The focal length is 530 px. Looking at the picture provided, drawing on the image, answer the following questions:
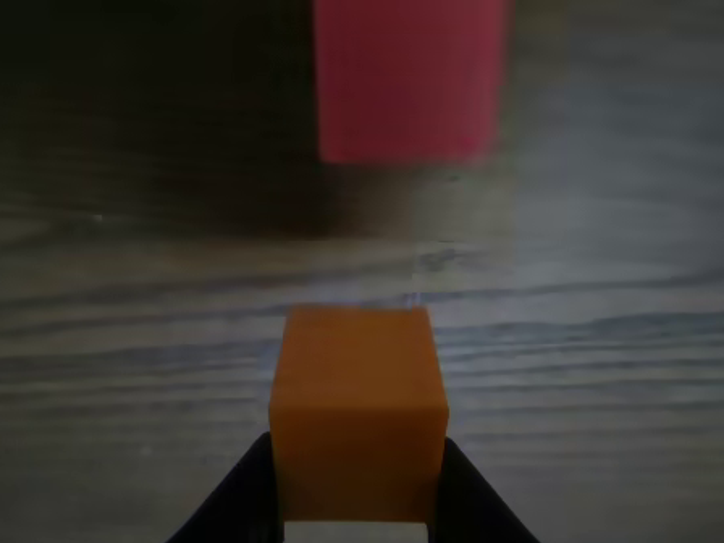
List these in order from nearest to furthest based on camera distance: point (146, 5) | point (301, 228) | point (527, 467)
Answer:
point (146, 5), point (301, 228), point (527, 467)

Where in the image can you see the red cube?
(408, 71)

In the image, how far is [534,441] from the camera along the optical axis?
0.576ft

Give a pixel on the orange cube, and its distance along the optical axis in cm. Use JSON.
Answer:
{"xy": [359, 406], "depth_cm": 8.1}

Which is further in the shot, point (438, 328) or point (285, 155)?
point (438, 328)

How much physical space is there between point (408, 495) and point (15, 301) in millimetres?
127

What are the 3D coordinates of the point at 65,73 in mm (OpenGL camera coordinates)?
(-71, 47, -122)

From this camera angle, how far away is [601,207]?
0.459 ft

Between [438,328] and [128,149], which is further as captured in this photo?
[438,328]

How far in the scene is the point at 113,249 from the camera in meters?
0.142

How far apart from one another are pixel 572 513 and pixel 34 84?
0.706ft

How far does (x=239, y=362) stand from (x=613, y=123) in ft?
0.400

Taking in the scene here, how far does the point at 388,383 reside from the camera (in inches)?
3.36

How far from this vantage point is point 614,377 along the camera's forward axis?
0.539 ft

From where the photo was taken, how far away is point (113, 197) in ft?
0.445

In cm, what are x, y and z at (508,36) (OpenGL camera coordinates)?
(3.4, 5.4, -12.2)

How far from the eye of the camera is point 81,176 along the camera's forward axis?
13.3 cm

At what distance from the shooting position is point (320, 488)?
0.287 feet
